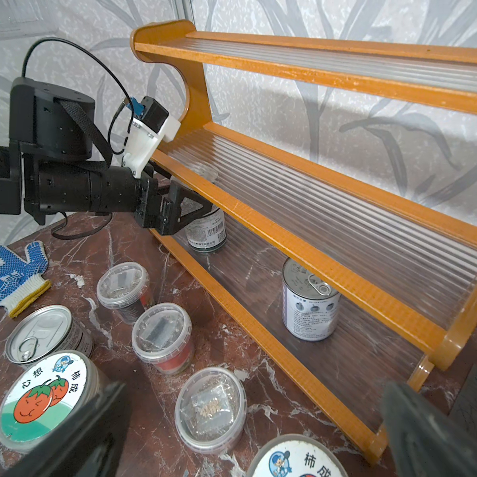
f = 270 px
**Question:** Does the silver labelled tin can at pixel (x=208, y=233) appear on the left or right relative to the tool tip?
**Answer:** Left.

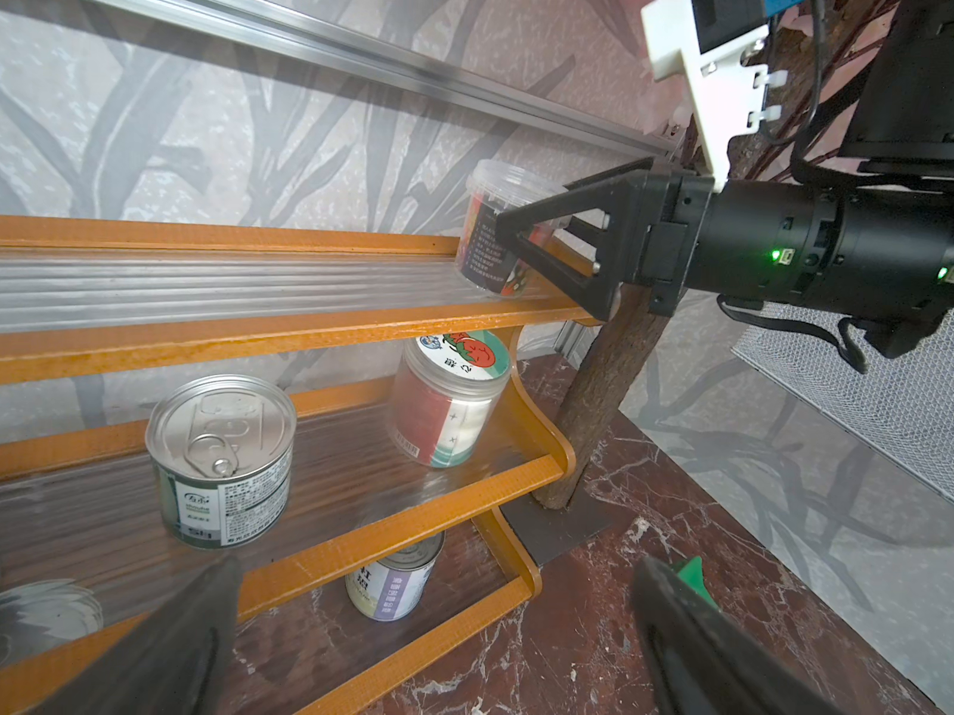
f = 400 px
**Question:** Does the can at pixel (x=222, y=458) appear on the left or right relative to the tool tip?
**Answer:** Left.

